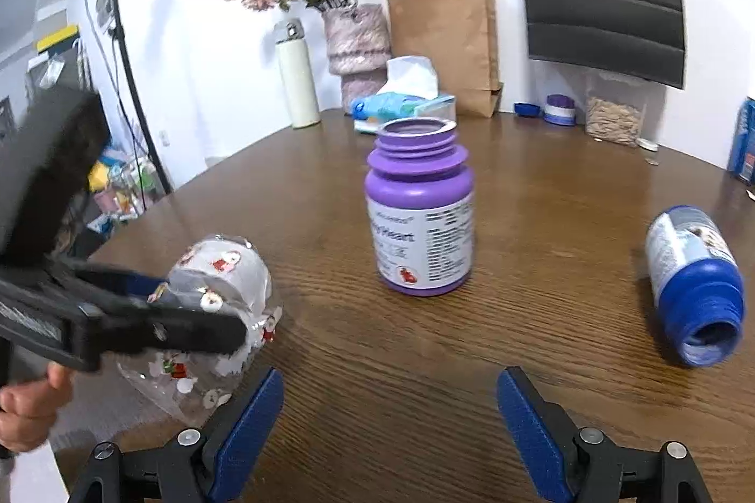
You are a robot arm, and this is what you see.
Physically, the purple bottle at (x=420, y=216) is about four inches in length.
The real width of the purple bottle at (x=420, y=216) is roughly two inches.
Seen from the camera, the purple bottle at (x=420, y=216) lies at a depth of seven inches.
